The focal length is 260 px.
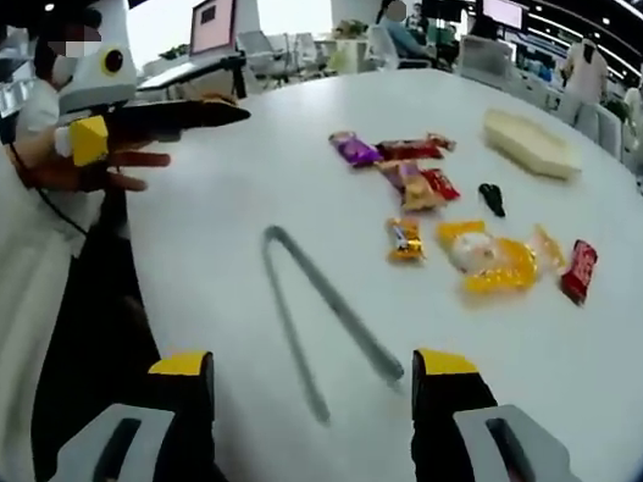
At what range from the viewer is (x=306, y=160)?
291 millimetres

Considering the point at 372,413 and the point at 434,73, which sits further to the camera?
the point at 434,73

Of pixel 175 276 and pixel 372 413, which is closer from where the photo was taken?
pixel 372 413

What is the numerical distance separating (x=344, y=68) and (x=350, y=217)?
3983 millimetres

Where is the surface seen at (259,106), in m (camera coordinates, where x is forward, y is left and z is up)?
(0.467, 0.126, 0.274)

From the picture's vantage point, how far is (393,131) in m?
0.347

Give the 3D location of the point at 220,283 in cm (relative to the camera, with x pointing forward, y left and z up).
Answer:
(17.6, 7.3, -3.2)

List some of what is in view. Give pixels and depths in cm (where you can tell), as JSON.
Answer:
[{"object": "white table", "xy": [223, 211], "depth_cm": 23.3}, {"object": "cream container", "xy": [532, 142]}, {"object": "purple packet", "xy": [354, 149], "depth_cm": 27.4}, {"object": "yellow packet", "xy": [486, 260], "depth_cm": 15.4}]

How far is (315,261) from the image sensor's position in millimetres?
188

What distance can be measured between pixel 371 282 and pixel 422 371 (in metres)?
0.092

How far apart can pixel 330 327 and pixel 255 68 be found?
252.0 cm

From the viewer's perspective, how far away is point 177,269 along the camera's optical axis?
187mm

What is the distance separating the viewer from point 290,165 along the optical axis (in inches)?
11.19

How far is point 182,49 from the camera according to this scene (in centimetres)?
175.5

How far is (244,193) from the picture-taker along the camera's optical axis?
0.824 ft

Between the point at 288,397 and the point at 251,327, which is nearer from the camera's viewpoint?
the point at 288,397

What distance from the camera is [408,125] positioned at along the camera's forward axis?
0.365m

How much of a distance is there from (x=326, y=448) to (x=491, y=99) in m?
0.869
